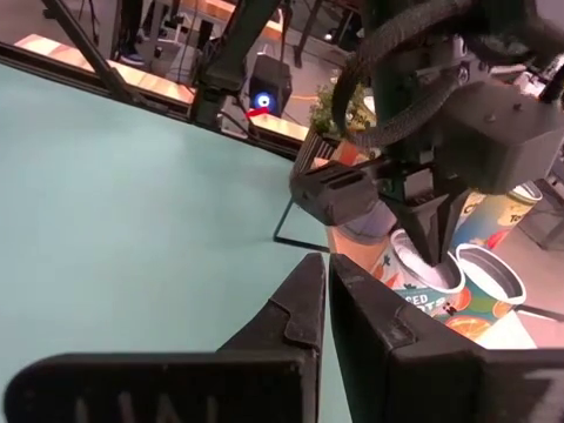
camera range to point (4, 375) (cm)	31.6
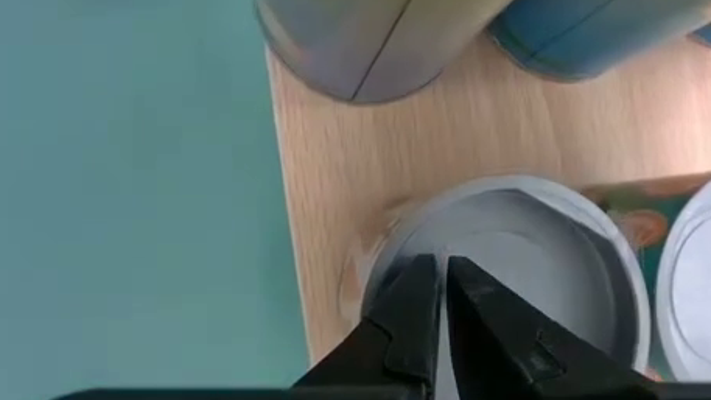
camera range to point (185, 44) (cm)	29.9
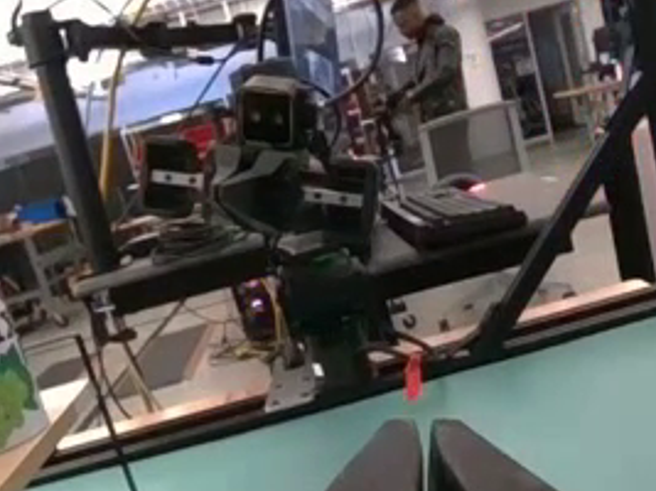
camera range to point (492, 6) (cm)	454.3
